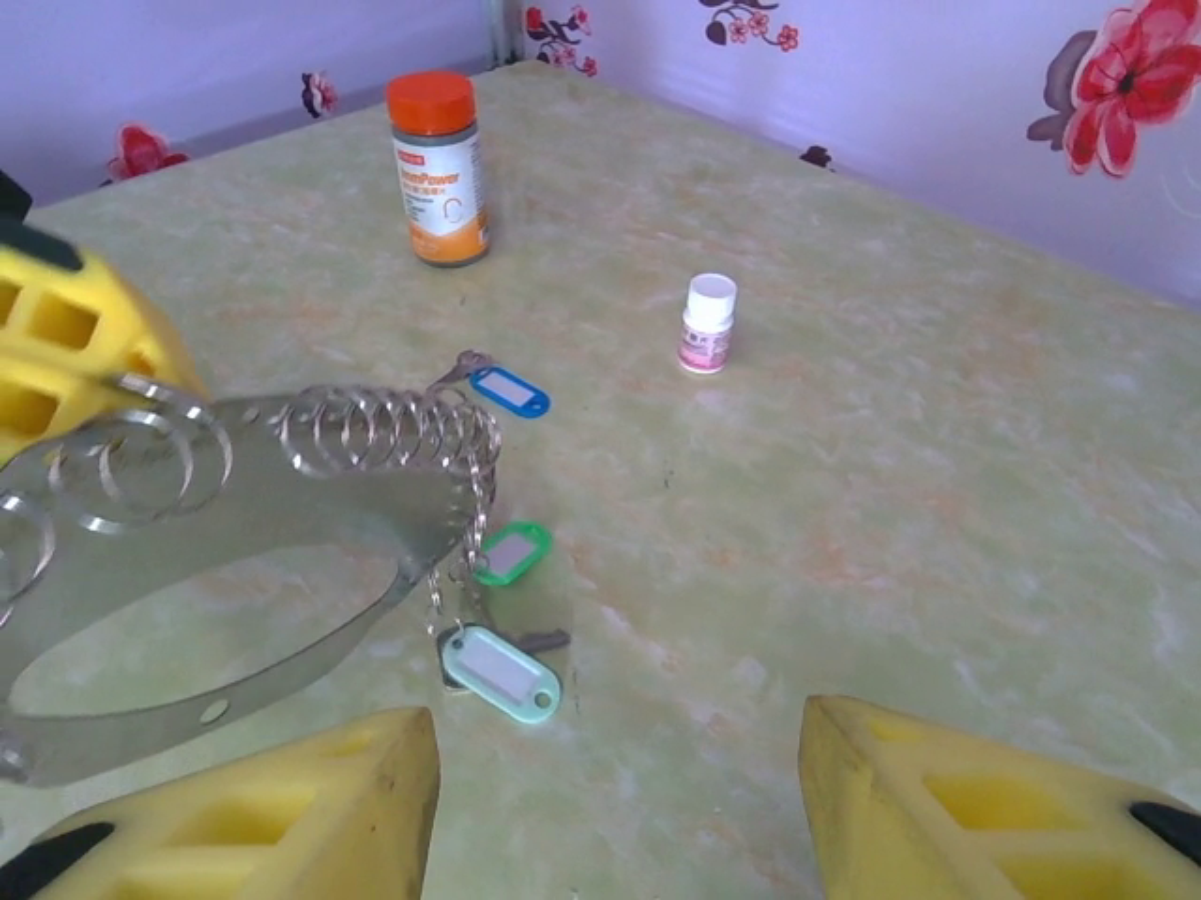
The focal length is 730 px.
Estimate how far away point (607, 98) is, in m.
0.712
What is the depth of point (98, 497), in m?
0.135
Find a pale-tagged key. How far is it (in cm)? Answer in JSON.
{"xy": [500, 674], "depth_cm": 26.6}
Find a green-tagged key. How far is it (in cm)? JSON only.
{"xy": [505, 554], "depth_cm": 32.3}
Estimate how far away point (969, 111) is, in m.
0.545
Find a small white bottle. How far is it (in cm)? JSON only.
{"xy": [708, 321], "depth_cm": 39.4}
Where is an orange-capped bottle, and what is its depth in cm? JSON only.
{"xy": [438, 169], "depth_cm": 43.8}
